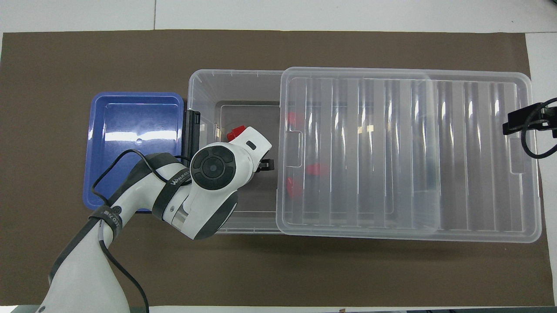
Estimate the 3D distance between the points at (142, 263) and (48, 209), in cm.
31.6
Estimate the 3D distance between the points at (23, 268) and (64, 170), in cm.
28.2
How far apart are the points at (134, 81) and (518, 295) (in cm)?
123.8
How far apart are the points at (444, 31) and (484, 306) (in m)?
0.793
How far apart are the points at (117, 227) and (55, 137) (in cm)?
60.9
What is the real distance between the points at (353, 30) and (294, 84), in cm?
34.2
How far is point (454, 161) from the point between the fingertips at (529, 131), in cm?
16.1
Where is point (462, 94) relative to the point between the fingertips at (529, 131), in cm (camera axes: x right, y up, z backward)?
-2.7, 9.8, -15.5
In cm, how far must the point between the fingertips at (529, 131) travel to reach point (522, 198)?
19.8
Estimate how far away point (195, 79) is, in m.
0.710
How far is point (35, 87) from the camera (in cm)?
88.6
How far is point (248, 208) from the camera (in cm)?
84.1
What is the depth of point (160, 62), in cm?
88.8
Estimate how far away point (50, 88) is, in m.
0.886
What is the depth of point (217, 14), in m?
0.913
